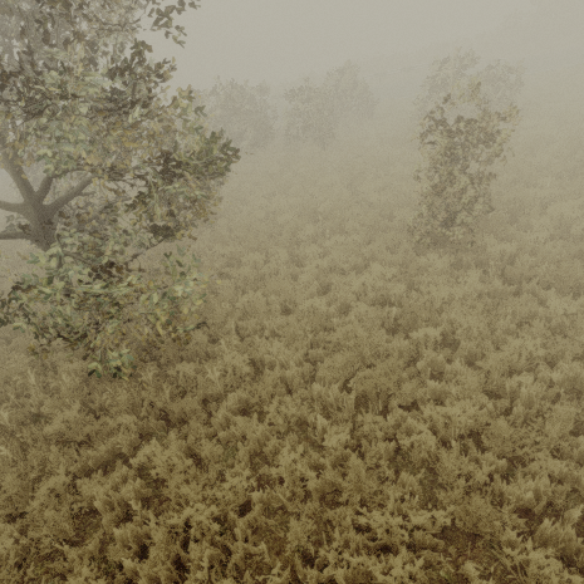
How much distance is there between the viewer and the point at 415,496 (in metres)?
4.81

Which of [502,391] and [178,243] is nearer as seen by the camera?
[502,391]

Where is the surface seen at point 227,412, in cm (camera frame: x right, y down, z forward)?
(-99, 184, 593)

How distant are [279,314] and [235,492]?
381 cm

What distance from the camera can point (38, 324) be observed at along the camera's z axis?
5.89m

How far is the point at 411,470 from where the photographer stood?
5.11 m

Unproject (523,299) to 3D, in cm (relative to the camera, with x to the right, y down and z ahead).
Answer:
(394, 16, 725)

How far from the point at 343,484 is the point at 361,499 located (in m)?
0.37

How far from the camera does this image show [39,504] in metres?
4.89

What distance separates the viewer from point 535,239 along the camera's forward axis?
29.3 feet

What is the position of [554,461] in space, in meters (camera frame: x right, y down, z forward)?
(2.97, 1.95, 4.72)

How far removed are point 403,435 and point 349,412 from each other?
0.97 meters

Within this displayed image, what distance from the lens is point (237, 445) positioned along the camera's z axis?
222 inches

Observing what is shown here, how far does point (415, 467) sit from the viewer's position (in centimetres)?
514

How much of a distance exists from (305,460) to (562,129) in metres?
15.6

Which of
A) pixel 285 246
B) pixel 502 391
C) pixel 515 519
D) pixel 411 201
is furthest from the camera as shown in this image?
pixel 411 201

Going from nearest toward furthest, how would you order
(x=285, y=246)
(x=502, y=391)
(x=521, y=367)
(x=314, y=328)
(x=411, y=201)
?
(x=502, y=391), (x=521, y=367), (x=314, y=328), (x=285, y=246), (x=411, y=201)

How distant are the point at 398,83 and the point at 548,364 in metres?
30.0

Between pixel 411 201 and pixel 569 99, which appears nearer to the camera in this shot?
pixel 411 201

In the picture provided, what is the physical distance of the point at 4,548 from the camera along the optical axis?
15.3ft

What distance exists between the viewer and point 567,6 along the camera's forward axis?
110ft

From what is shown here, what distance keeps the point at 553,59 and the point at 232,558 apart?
32.7 metres

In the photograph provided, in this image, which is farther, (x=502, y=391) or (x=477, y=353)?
(x=477, y=353)
